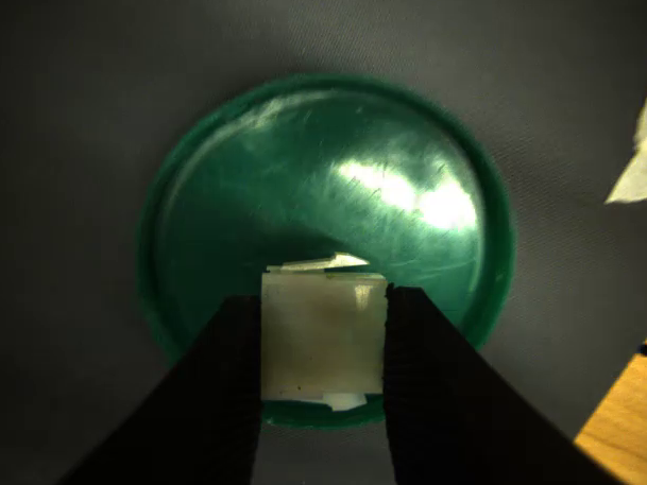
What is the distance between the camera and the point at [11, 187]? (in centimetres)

~15.6 cm

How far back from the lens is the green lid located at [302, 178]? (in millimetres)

~159 mm

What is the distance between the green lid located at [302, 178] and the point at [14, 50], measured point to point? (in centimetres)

~7.2 cm

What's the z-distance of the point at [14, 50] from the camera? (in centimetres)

~14.9 cm

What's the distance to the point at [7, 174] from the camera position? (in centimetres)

~15.5 cm

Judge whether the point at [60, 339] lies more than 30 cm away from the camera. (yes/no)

no

